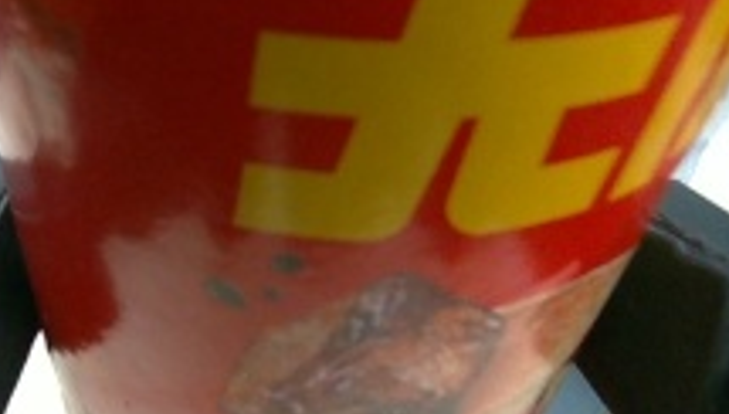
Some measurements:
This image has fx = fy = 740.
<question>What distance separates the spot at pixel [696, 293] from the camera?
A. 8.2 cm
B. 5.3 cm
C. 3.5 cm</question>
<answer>A</answer>
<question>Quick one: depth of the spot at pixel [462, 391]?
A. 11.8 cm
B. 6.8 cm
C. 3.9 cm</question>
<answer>B</answer>
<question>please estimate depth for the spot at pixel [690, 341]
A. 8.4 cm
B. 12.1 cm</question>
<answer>A</answer>
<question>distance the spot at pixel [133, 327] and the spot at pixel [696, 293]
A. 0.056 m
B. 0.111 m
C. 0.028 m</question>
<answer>A</answer>
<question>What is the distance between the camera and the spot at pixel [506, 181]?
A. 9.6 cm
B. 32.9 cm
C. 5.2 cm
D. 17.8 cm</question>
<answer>C</answer>
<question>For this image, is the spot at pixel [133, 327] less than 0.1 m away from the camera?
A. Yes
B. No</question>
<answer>A</answer>
